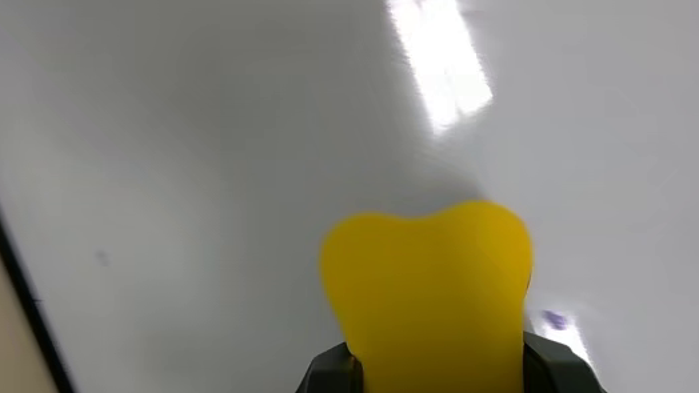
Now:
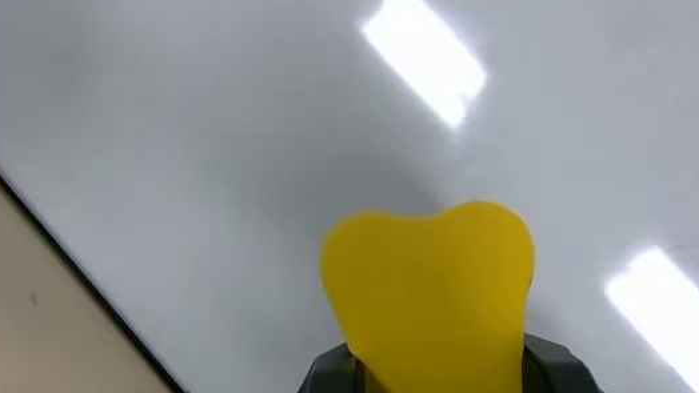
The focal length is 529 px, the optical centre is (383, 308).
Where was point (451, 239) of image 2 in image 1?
moved
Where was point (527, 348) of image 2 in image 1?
on the gripper
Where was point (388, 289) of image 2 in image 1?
moved
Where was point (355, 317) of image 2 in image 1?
moved
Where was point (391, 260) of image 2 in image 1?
moved
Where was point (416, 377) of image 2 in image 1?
moved
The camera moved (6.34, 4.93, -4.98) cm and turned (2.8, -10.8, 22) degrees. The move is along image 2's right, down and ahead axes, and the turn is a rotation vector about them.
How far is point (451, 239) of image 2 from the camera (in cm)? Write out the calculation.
In image 1: it moved, so can't triangulate
Depth ≈ 9.0 cm
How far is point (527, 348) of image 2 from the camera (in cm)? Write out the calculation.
In image 1: it moves with the camera, so can't triangulate
Depth ≈ 8.6 cm
